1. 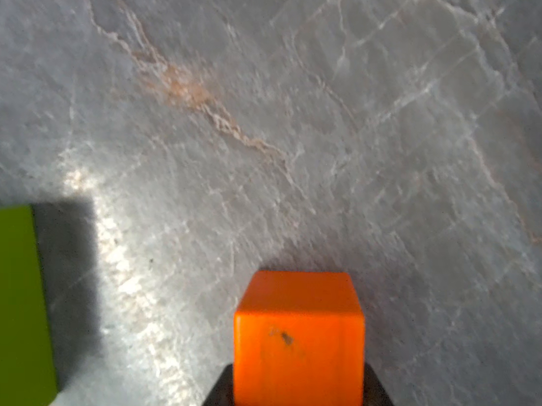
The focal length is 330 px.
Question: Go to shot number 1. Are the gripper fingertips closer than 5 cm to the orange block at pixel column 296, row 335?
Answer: Yep

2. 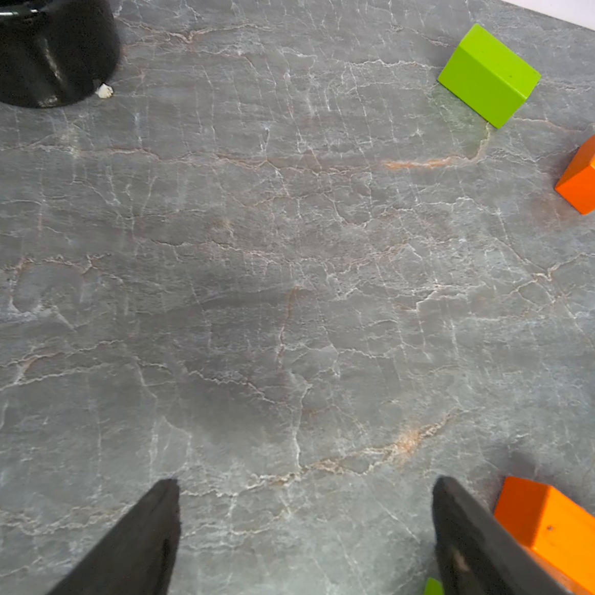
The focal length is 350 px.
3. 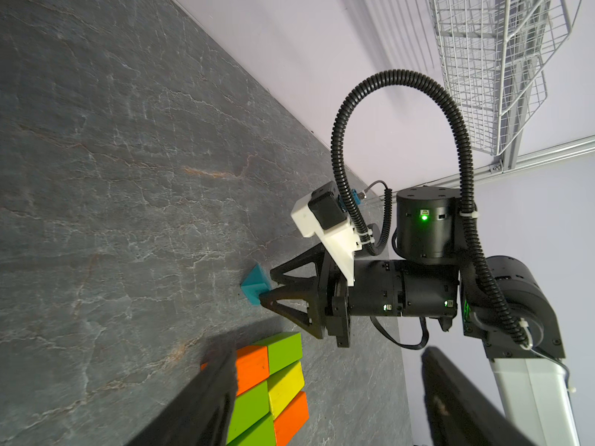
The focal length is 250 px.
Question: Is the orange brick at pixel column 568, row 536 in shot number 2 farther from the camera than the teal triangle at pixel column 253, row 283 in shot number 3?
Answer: Nope

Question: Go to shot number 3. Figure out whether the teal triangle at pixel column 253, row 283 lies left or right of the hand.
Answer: Left

